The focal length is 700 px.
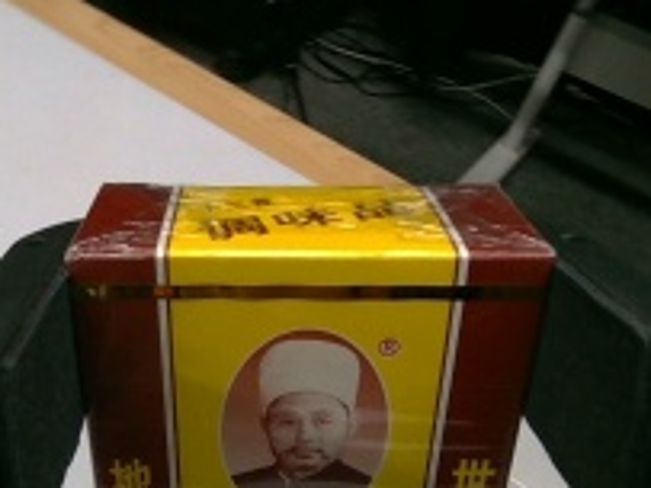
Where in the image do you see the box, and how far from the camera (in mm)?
(309, 380), 90 mm

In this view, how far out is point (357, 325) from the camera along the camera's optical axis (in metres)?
0.087

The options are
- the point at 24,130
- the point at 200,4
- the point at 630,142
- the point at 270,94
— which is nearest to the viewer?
the point at 24,130

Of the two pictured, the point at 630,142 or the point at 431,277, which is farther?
the point at 630,142

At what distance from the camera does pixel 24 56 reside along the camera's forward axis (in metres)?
0.443

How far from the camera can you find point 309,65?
184.4 centimetres

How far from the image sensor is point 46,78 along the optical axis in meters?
0.431

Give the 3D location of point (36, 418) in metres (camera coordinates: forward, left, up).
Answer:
(0.070, 0.030, -0.018)

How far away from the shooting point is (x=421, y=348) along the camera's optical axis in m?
0.090

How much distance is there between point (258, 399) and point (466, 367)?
27 millimetres

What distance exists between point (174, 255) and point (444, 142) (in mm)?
1708

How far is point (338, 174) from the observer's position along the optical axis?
1.541ft

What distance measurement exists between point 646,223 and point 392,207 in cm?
179.7

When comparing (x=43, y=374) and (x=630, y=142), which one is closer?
(x=43, y=374)

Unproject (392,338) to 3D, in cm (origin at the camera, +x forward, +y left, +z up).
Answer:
(8.9, -0.8, -1.2)

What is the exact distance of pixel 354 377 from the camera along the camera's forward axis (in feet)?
0.297

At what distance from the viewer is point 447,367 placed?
91 millimetres

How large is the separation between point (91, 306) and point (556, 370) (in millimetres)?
57
